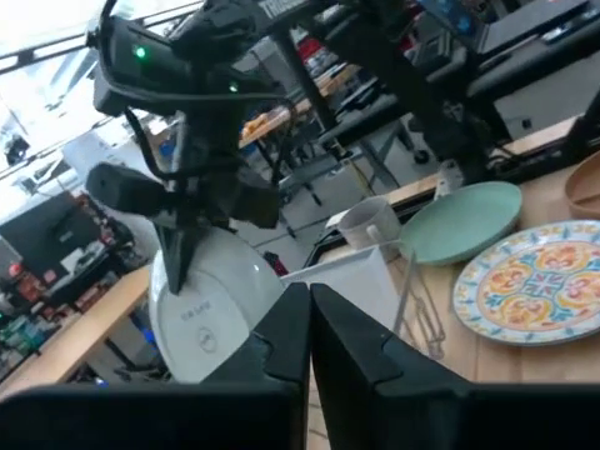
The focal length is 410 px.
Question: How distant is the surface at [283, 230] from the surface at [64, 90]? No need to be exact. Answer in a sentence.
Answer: Going straight from the surface at [64, 90] to the surface at [283, 230] covers 9 feet.

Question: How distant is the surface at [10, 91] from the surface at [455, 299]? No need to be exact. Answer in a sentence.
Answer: Going straight from the surface at [455, 299] to the surface at [10, 91] covers 15 feet.

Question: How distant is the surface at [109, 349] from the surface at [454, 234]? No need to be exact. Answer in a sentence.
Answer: Going straight from the surface at [454, 234] to the surface at [109, 349] covers 10 feet.

